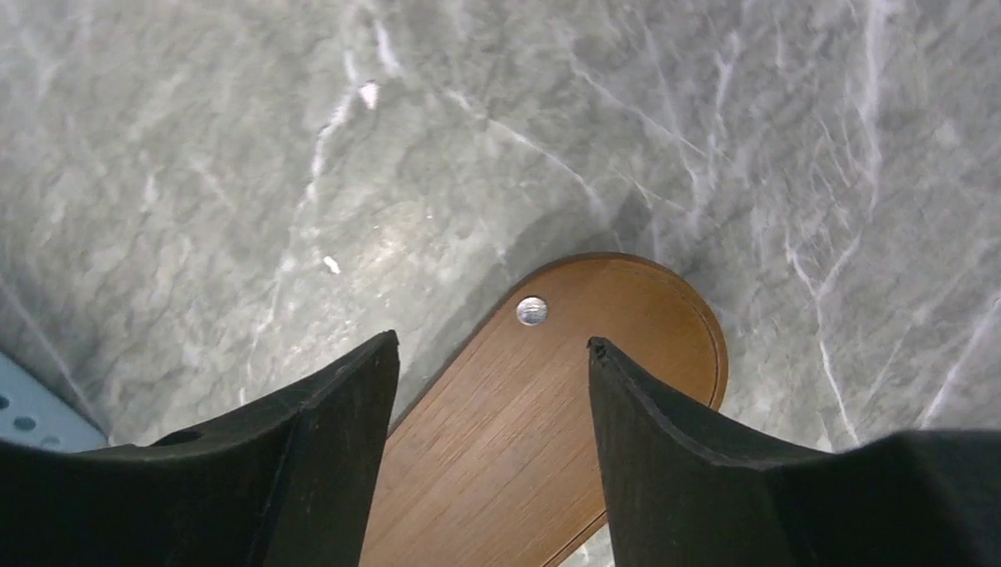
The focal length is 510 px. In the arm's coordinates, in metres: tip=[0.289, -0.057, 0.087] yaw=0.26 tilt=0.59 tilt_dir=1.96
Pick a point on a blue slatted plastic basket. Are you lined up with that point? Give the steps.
Blue slatted plastic basket: at (43, 424)
Spot straight below the gripper: (508, 289)
Offset right in the image: about -0.223 m
Offset up in the image: about -0.073 m
Image right, in the arm's axes = (cos(yaw), sin(yaw)) = (cos(0.26), sin(0.26)) = (0.966, 0.257)
Image up, in the arm's axes = (-sin(yaw), cos(yaw)) = (-0.257, 0.966)
Move = offset right * image right + offset up * image up = -0.223 * (0.966, 0.257) + (-0.073) * (-0.257, 0.966) = (-0.197, -0.128) m
New position = tip + move = (0.289, -0.057) + (-0.197, -0.128) = (0.092, -0.185) m
Distance to move = sqrt((-0.197)^2 + (-0.128)^2) = 0.235 m
Lined up (within 0.02 m)? 0.235 >= 0.02, so no
